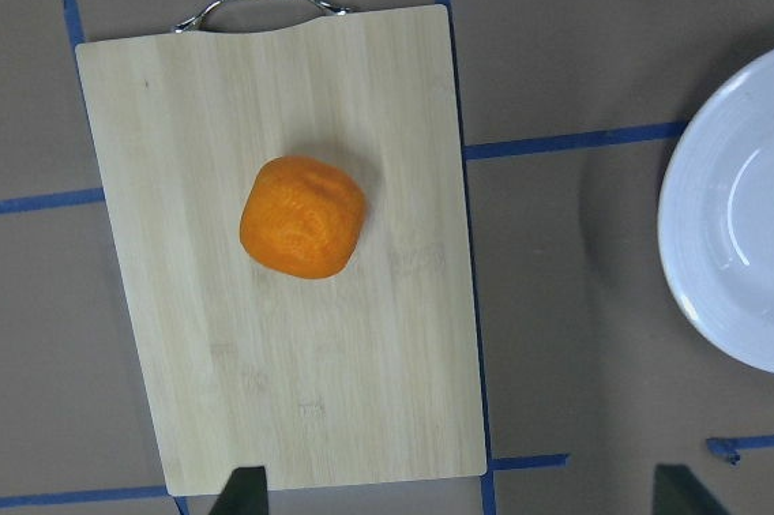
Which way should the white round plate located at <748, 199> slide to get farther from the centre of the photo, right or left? Right
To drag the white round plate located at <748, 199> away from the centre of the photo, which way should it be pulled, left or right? Right
